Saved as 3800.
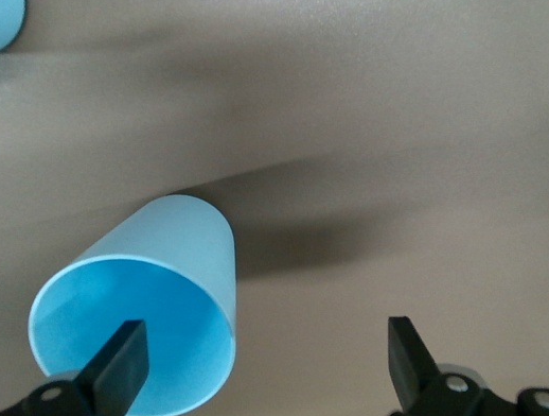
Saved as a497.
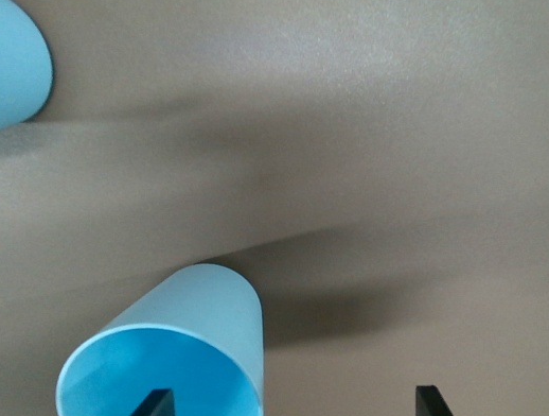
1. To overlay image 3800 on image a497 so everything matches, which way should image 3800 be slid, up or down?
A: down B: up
A
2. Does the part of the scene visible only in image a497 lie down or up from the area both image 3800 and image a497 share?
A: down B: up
B
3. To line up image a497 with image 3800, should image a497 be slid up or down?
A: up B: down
A
